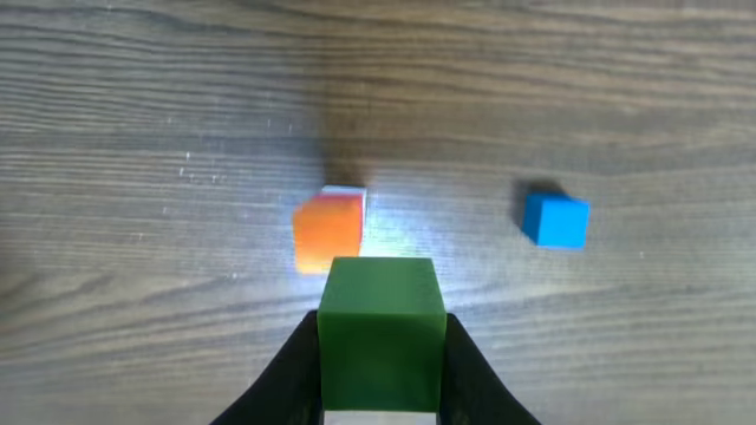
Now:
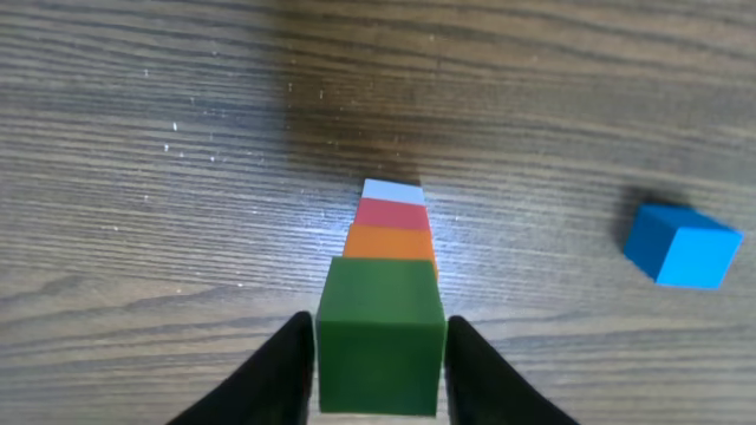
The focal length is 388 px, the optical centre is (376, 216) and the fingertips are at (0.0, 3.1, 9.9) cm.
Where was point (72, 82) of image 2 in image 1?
[118, 128]
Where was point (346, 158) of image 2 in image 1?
[310, 171]
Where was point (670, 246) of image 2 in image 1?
[541, 216]
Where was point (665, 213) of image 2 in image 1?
[542, 196]
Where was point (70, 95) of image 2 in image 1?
[115, 137]
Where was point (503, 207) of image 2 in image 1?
[428, 201]
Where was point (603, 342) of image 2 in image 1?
[522, 308]
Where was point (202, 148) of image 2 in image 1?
[207, 170]
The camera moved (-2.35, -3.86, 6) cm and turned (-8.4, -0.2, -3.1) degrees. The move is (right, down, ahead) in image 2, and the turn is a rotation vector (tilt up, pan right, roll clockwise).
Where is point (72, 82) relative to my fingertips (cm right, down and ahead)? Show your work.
Match in image 1: (118, 128)
Lens distortion: small
Corrected for the turn = (118, 128) rotated by (8.4, 0.2, 3.1) degrees = (114, 51)
Disparity in x = 114 - 72 = 42 px
Pixels from centre = 114 - 376 = -262 px
Depth = (focal length × move right - pixels from centre × move ahead) / disparity = (388 × (-2.35) - (-262) × 6) / 42 = (-911.8 - (-1572)) / 42 = 660.2 / 42 = 15.7 cm
Right of the camera = (x - centre x) × depth / focal length = (72 - 376) × 15.7 / 388 = -12.3 cm
Down from the camera = (y - centre y) × depth / focal length = (82 - 216) × 15.7 / 388 = -5.4 cm
Offset = (right, down, depth) - fingertips = (-12.3, -5.4, 15.7) - (0.0, 3.1, 9.9) = (-12.3, -8.5, 5.8) cm
Would closing now pinch that exact spot? no
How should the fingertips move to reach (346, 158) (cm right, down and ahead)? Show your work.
Match in image 1: (310, 171)
Lens distortion: small
Corrected for the turn = (310, 171) rotated by (8.4, 0.2, 3.1) degrees = (314, 108)
Disparity in y = 108 - 158 = -50 px
Pixels from centre = 108 - 216 = -108 px
Depth = (focal length × move down - pixels from centre × move ahead) / disparity = (388 × (-3.86) - (-108) × 6) / (-50) = (-1497.68 - (-648)) / (-50) = -849.68 / (-50) = 17.0 cm
Right of the camera = (x - centre x) × depth / focal length = (346 - 376) × 17.0 / 388 = -1.3 cm
Down from the camera = (y - centre y) × depth / focal length = (158 - 216) × 17.0 / 388 = -2.5 cm
Offset = (right, down, depth) - fingertips = (-1.3, -2.5, 17.0) - (0.0, 3.1, 9.9) = (-1.3, -5.6, 7.1) cm
Would closing now pinch that exact spot? no
